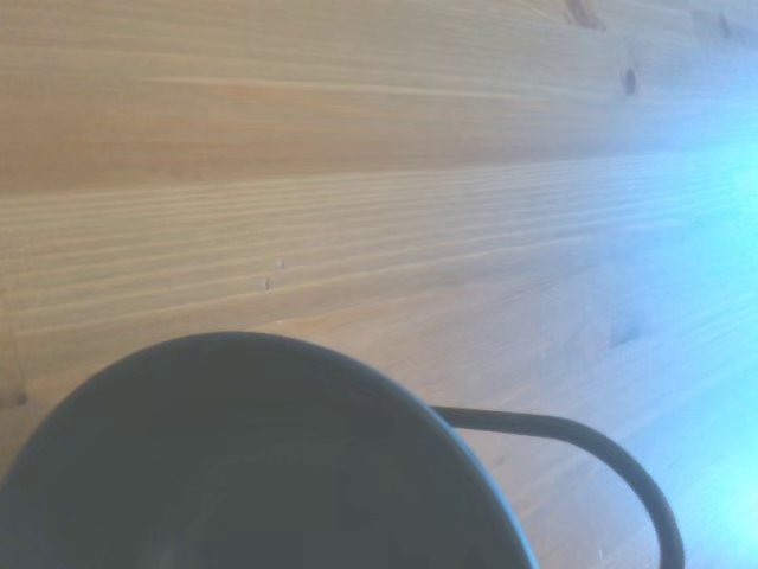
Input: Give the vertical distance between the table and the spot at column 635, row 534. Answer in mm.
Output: The spot at column 635, row 534 is 0 millimeters above the table.
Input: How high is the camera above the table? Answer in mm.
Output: The lens's height over the table is 215 millimeters.
